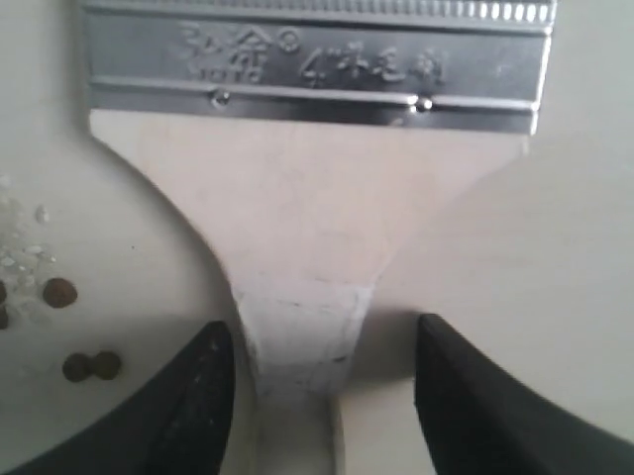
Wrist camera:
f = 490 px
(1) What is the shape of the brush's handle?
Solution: The handle is broad where it meets the metal band and tapers to a narrow grip.
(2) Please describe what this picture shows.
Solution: The picture shows a close view of a flat brush with a pale handle and a shiny metal band lying on a light surface, with two dark gripper fingertips on either side of the handle and small brown round objects to the left.
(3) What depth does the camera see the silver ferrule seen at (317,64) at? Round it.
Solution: 10 cm
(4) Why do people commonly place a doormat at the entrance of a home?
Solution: A doormat allows people to wipe dirt and moisture from their shoes before they enter.
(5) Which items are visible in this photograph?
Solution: A flat brush with a metal band, two dark gripper fingers, several small brown round objects and some whitish specks on a pale surface are visible.
